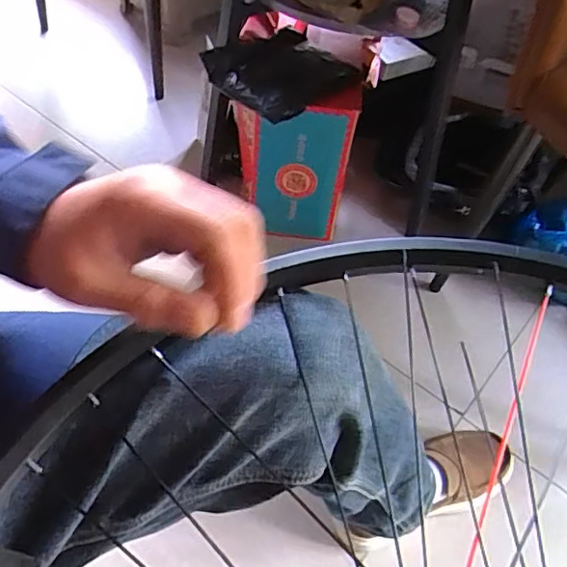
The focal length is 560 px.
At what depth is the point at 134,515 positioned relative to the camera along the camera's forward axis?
371 millimetres

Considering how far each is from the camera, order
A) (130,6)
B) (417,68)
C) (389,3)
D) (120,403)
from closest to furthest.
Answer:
(120,403), (389,3), (417,68), (130,6)

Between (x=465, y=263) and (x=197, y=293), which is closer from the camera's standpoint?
(x=197, y=293)

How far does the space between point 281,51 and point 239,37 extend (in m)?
0.12

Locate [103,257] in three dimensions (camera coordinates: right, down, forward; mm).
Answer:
(-90, -13, 281)

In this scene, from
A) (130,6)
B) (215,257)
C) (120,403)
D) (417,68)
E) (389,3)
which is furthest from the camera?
(130,6)

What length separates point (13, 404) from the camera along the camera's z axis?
34.2cm

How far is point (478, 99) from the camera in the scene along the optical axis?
112.2 cm

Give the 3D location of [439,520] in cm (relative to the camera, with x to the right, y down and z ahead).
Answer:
(21.4, 32.6, 77.3)

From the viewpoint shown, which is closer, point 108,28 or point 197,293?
point 197,293

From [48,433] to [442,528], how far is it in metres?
0.62

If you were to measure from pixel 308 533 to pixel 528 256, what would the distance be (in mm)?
528

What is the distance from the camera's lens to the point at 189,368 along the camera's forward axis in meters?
0.35

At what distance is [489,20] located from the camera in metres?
1.02

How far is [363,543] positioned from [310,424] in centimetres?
44.6

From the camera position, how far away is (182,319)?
276mm

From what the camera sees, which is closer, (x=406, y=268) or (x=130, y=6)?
(x=406, y=268)

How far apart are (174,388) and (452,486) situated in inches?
20.03

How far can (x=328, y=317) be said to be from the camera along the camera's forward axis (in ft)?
1.22

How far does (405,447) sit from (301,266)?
22.2 cm

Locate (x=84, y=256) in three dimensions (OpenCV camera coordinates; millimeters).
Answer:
(-98, -13, 276)

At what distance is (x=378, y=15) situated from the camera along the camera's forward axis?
2.665 ft

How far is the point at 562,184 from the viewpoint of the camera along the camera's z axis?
1093 mm
